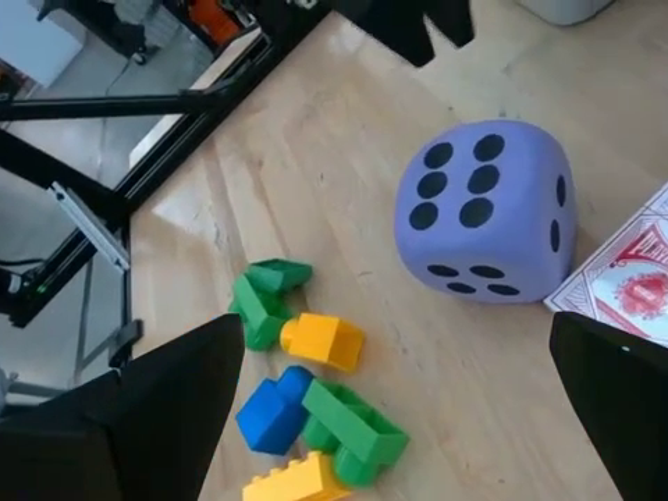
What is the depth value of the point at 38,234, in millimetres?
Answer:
3403 mm
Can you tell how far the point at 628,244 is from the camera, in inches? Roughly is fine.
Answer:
9 in
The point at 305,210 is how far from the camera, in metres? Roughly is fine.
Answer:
0.43 m
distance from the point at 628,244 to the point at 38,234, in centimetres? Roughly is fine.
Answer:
395 cm
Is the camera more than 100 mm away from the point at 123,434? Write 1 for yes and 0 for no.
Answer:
0
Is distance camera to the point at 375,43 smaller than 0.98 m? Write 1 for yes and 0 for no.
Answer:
1
